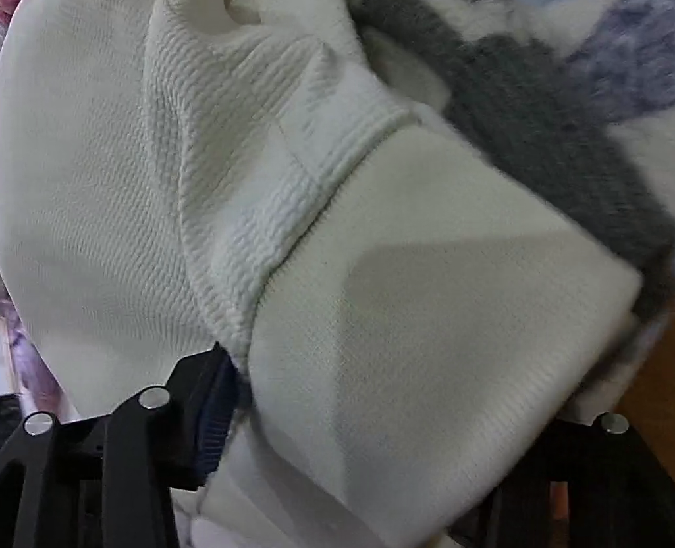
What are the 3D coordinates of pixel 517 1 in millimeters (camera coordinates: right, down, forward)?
(73, -104, 121)

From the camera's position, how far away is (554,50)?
0.117m

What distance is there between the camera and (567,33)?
0.370 feet

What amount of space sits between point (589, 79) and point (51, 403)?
4.620 ft

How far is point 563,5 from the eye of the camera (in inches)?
4.36

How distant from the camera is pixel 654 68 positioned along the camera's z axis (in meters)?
0.097

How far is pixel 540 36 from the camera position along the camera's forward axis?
118mm

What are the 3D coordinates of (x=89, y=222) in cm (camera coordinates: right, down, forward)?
(-9.1, -1.6, 12.8)

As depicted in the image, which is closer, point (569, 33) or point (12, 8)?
point (569, 33)

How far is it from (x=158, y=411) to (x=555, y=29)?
0.173 meters

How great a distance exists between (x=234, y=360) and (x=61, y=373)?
145 millimetres

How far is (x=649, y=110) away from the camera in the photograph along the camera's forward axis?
0.101m

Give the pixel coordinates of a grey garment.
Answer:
(523, 102)

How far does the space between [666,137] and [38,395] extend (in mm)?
1442

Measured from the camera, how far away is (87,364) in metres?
0.160

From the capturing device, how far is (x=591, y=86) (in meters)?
0.112
